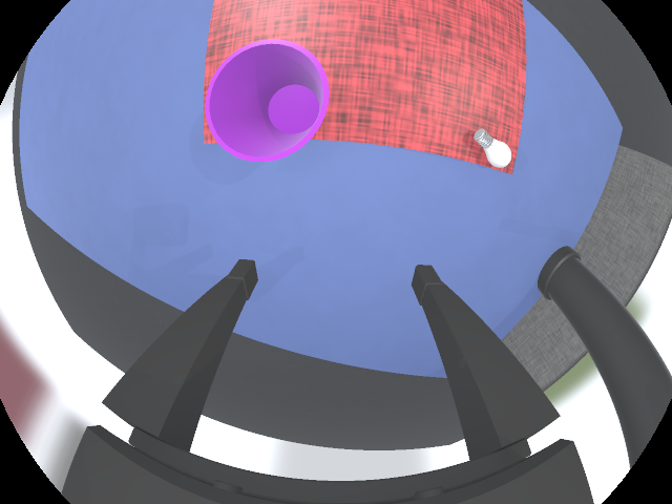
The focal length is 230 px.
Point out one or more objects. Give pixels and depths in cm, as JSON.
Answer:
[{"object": "cup", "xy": [267, 100], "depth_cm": 15.5}, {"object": "bulb", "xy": [494, 149], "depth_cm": 15.3}]

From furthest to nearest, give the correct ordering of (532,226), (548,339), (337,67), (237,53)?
(548,339) > (532,226) > (337,67) > (237,53)

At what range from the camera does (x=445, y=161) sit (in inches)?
7.28

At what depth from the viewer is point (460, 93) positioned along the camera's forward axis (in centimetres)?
14.9

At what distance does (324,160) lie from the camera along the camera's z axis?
0.193m

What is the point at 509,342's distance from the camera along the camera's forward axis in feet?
1.189

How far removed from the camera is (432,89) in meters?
0.151

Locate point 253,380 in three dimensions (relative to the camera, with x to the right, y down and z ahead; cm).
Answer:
(-71.9, 112.2, 168.2)

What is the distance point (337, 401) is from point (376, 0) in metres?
2.330

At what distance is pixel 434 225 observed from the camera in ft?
0.719

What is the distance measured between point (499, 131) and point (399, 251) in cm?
16.7

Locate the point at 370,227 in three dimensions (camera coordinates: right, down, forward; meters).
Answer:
(0.034, -0.025, 0.224)

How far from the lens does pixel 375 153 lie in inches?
7.38

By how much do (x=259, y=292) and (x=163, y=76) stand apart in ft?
0.946

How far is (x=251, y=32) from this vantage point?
0.126 meters

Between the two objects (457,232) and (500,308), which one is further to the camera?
(500,308)

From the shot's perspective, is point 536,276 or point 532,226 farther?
point 536,276

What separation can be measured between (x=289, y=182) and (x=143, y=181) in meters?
0.196
